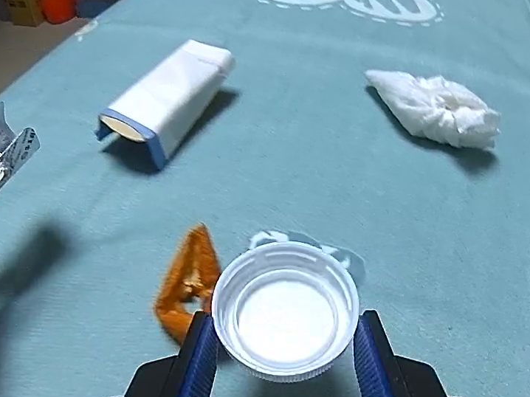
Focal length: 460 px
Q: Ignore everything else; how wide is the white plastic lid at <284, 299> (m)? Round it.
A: 0.04 m
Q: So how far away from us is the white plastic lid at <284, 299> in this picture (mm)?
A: 131 mm
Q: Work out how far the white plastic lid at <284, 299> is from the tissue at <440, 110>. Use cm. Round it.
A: 15 cm
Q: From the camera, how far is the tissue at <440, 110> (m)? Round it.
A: 0.23 m
